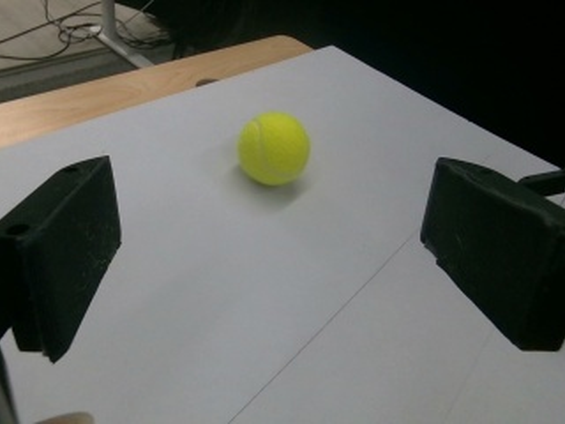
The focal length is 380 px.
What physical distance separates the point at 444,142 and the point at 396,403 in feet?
1.184

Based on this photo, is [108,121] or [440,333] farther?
[108,121]

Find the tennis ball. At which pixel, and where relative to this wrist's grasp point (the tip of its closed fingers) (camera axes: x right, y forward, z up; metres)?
(274,145), offset (-0.002, 0.219, 0.052)

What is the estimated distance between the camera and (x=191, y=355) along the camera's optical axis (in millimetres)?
237

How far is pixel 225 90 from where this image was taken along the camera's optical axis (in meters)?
0.476

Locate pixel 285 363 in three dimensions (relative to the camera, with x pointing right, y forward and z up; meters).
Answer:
(0.001, 0.251, -0.099)

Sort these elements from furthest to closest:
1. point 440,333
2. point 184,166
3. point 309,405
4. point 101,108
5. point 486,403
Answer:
1. point 101,108
2. point 184,166
3. point 440,333
4. point 486,403
5. point 309,405

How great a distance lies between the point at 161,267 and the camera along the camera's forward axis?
27.6cm

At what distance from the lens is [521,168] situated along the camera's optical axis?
0.509m

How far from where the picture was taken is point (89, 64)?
173.6 cm

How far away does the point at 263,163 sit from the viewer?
1.086 feet

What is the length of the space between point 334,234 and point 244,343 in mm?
135

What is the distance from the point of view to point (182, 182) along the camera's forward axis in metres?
0.343

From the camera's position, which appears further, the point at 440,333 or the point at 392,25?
the point at 392,25

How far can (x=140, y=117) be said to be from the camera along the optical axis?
0.397 metres

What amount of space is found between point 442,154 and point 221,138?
0.274m

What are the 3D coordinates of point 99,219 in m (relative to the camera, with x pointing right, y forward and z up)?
(-0.043, 0.087, -0.002)

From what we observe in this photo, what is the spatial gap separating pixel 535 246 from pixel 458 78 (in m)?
1.087
